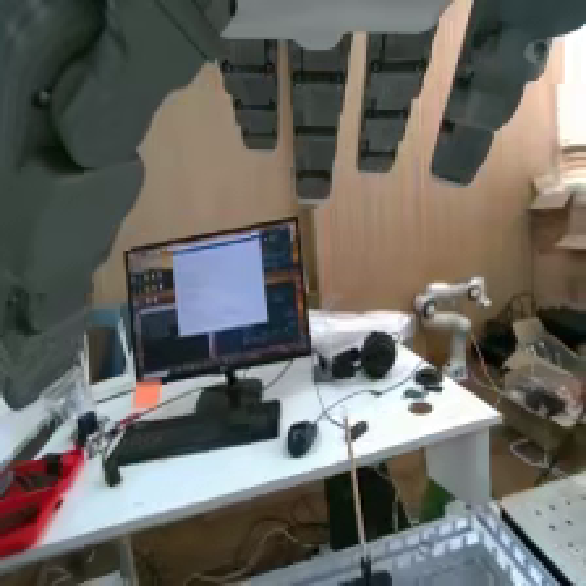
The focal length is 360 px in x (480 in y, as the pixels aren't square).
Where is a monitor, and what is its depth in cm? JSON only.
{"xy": [223, 302], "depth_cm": 108.8}
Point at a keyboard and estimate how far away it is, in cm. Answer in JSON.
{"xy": [187, 435], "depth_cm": 93.3}
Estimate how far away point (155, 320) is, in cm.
108.3
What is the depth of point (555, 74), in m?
2.89
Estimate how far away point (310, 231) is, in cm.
278.4
